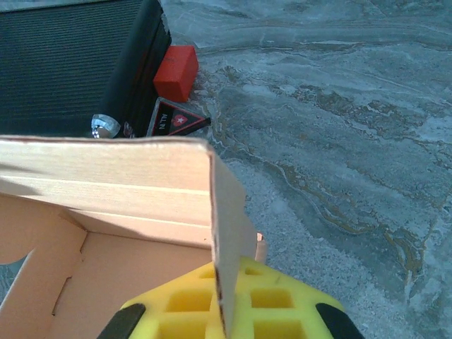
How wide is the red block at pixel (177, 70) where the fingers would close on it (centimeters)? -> about 3.9 cm
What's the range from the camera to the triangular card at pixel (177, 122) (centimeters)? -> about 27.5 cm
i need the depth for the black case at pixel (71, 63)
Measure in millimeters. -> about 251 mm
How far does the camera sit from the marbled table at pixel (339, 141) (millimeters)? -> about 246 mm
